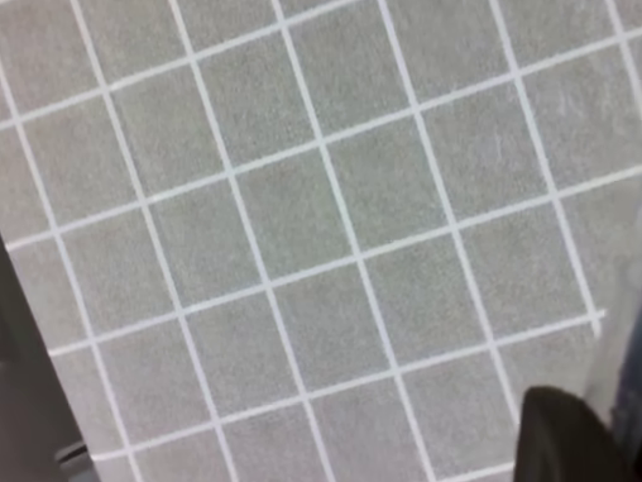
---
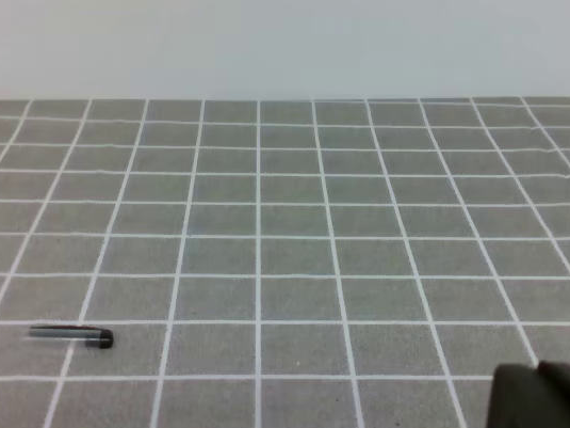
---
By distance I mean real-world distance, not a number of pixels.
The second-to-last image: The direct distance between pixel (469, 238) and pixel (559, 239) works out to 33 millimeters.
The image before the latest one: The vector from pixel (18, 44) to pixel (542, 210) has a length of 218 millimeters.
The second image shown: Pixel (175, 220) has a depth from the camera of 426 millimeters.
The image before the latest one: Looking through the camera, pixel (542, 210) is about 294 millimeters away.
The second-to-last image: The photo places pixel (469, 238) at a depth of 298 millimeters.
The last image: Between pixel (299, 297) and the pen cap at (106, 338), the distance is 109 millimeters.
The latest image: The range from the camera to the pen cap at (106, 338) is 332 millimeters.
